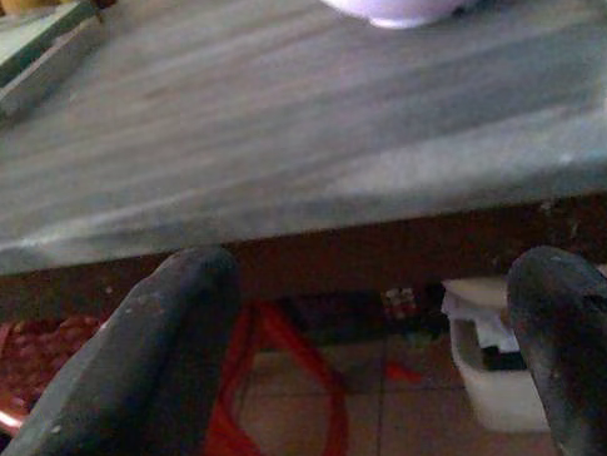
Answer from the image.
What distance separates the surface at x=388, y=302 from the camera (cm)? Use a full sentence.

The distance from the camera to the surface at x=388, y=302 is 91.0 cm.

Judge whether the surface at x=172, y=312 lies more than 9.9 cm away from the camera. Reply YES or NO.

NO

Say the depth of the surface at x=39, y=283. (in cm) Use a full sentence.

Along the camera's viewing axis, the surface at x=39, y=283 is 25.2 cm out.

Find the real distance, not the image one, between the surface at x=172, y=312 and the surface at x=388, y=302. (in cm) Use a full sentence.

The estimated distance from the surface at x=388, y=302 to the surface at x=172, y=312 is 86.3 cm.

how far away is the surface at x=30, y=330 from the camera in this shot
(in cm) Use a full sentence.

Relative to the camera, the surface at x=30, y=330 sits at a depth of 60.2 cm.

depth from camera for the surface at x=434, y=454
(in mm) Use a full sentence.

The surface at x=434, y=454 has a depth from the camera of 808 mm.

